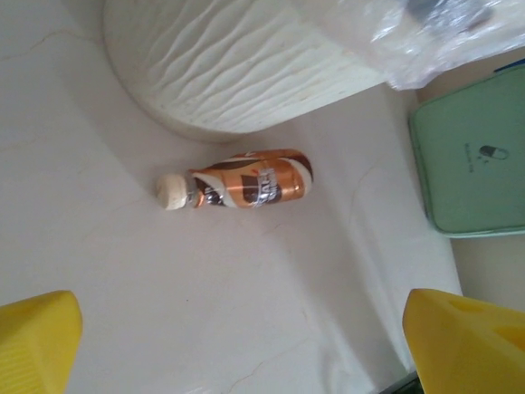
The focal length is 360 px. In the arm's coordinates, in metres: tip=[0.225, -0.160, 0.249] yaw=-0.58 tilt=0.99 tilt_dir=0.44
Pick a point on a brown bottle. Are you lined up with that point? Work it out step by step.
Brown bottle: pixel (250, 181)
Going straight down, the gripper lands at: (52, 307)
Error right in the image ≈ 0.148 m
Error up in the image ≈ 0.113 m
Image right, in the arm's axes = (cos(yaw), sin(yaw)) = (cos(-0.58), sin(-0.58)) = (0.836, -0.548)
Image up, in the arm's axes = (-sin(yaw), cos(yaw)) = (0.548, 0.836)
Move = error right × image right + error up × image up = 0.148 × (0.836, -0.548) + 0.113 × (0.548, 0.836) = (0.186, 0.013) m
Target = tip + move = (0.225, -0.160) + (0.186, 0.013) = (0.411, -0.147) m
Distance to move = √(0.186² + 0.013²) = 0.186 m
Lined up (within 0.02 m)? 0.186 ≥ 0.02, so no
